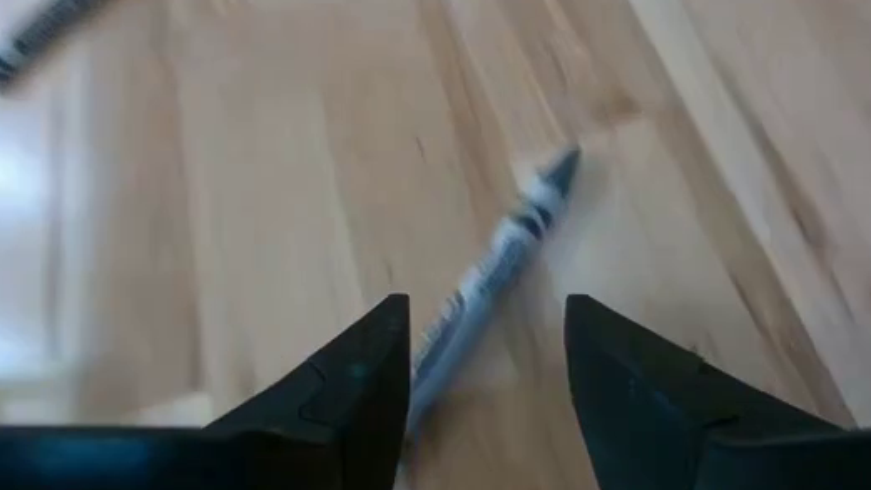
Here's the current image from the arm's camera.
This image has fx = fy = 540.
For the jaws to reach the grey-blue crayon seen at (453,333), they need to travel 0.008 m left, 0.008 m down and 0.010 m forward.
